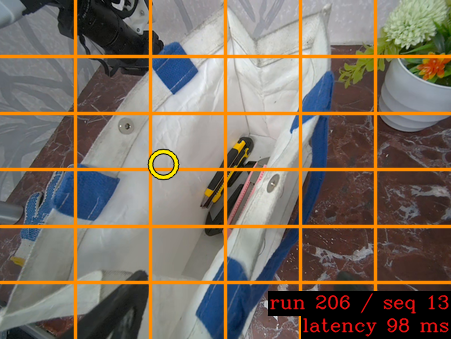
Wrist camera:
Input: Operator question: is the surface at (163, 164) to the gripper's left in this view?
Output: Yep
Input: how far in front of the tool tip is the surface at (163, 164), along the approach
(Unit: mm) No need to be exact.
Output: 149 millimeters
